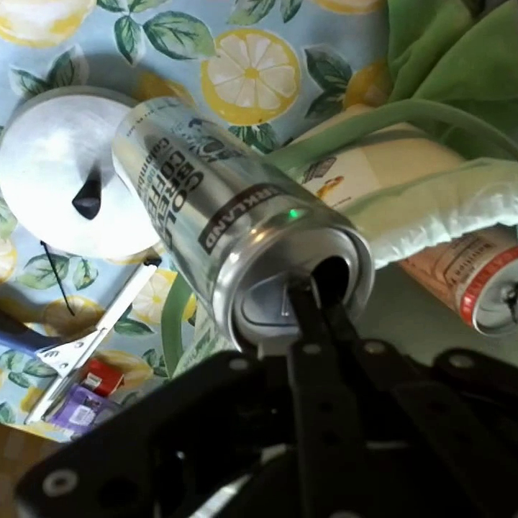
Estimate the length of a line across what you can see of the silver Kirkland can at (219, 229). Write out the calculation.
Real size ≈ 5.2 cm
Edge pixels: (174, 261), (291, 180)
Apparent size = √((291 - 174)² + (261 - 180)²) = 142 px
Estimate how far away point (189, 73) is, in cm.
40.0
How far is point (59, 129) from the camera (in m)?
0.401
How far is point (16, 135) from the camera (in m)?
0.405
